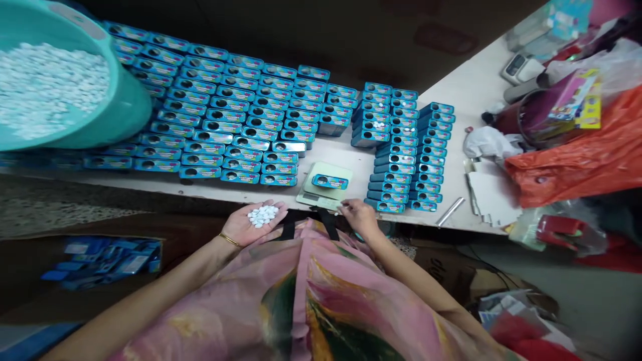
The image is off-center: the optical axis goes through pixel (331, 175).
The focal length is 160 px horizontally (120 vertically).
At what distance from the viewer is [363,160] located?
53.3 cm

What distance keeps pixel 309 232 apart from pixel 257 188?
0.886 ft

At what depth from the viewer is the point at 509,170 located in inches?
22.03

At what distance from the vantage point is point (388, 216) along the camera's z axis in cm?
54.0

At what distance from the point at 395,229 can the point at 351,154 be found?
39.55 inches

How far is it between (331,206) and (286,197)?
14.1 cm

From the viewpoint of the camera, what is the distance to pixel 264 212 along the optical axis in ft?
1.056

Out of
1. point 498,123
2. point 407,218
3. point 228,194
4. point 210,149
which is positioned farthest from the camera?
point 498,123

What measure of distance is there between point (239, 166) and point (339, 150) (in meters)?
0.297

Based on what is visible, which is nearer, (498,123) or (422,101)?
(498,123)

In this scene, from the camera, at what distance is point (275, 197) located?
0.476 meters

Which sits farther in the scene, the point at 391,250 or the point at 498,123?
the point at 498,123

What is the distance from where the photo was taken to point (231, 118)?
0.380 meters

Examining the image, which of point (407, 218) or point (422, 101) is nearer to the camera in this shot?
point (407, 218)

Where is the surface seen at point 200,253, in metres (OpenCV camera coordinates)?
(-0.209, 0.164, 0.253)

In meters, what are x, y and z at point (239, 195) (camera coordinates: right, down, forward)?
(-0.272, 0.075, 0.467)

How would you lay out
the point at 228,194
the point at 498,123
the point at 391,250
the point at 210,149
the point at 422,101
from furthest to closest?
the point at 422,101 → the point at 498,123 → the point at 228,194 → the point at 210,149 → the point at 391,250

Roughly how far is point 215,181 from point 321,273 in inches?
18.06

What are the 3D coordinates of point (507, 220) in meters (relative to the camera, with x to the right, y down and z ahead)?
(0.694, 0.227, 0.623)

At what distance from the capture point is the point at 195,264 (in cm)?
23.7

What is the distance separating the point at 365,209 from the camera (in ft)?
1.145

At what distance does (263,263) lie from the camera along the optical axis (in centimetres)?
17.7

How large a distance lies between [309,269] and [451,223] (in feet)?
2.143
